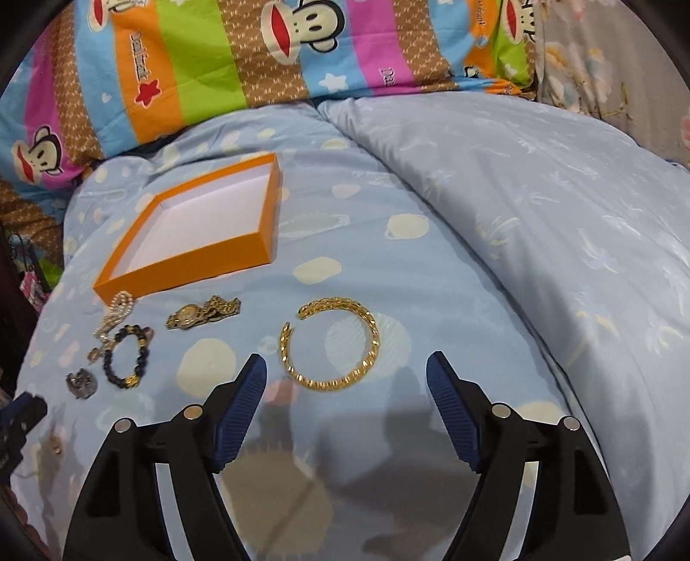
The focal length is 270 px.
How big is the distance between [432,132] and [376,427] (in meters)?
0.345

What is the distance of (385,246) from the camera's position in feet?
0.667

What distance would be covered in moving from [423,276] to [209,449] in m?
0.160

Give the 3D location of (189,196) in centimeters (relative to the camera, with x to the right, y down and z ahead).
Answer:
(-23.0, -13.7, 32.4)

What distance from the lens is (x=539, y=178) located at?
0.207 meters

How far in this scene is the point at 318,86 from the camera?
1.586ft

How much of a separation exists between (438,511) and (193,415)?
0.109 metres

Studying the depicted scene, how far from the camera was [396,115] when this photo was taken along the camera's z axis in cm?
37.0

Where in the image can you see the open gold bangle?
(330, 343)

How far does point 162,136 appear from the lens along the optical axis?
441mm

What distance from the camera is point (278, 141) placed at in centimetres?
39.2

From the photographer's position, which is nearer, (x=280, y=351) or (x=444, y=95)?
(x=280, y=351)

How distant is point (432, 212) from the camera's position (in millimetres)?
227

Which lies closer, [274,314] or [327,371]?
[327,371]

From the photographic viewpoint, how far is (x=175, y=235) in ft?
0.899

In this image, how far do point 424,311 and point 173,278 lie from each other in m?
0.204

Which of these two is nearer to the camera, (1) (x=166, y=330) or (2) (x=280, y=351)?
(2) (x=280, y=351)

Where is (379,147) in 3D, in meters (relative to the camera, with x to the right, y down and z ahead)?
(0.041, -0.176, 0.296)

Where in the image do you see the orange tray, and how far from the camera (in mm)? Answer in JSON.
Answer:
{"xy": [190, 268], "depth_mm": 195}
